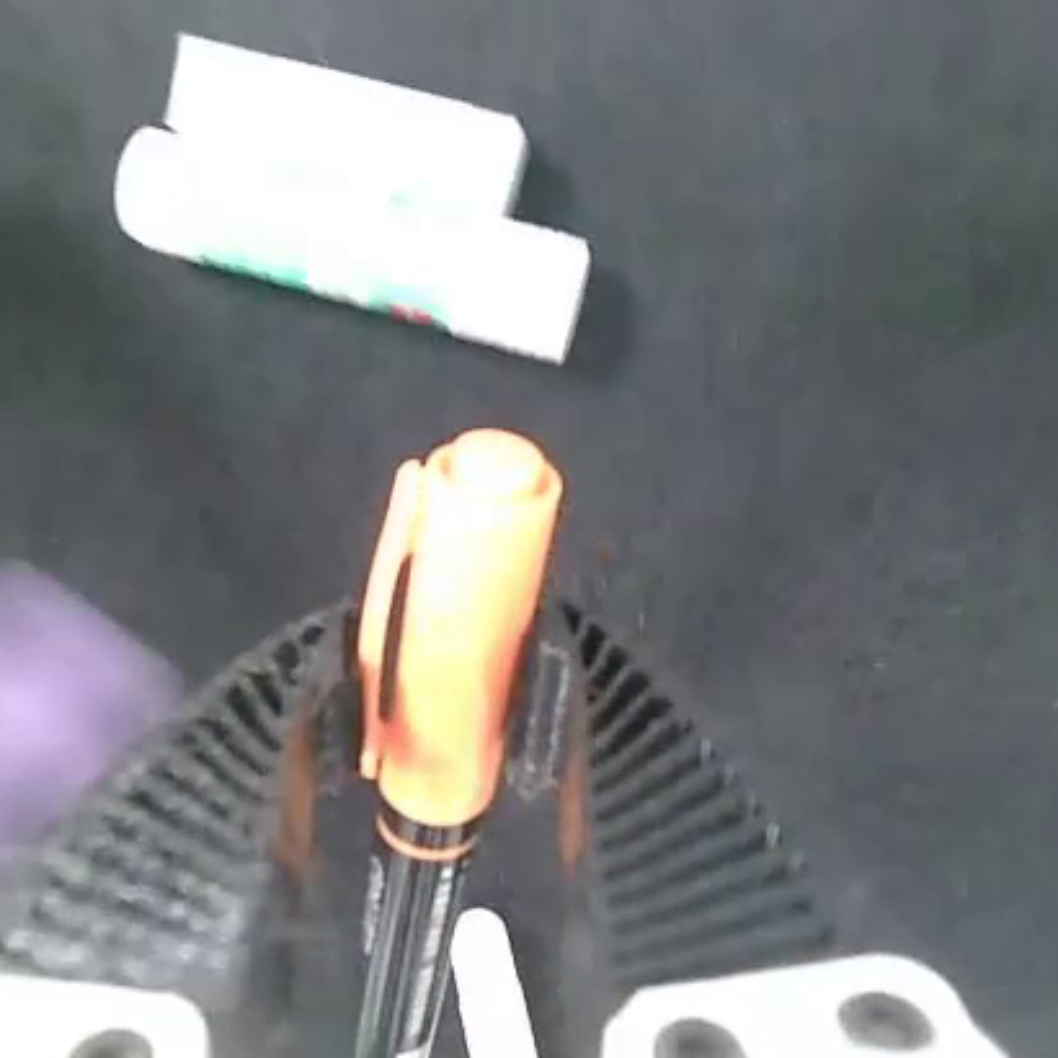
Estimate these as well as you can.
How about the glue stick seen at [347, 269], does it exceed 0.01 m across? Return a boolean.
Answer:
true
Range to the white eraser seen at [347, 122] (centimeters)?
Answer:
about 22.0 cm
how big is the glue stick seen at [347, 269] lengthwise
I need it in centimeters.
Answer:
about 9.0 cm
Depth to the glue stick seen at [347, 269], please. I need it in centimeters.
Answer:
about 21.8 cm
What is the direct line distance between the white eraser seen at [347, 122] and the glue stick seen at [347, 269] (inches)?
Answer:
about 1.1 in
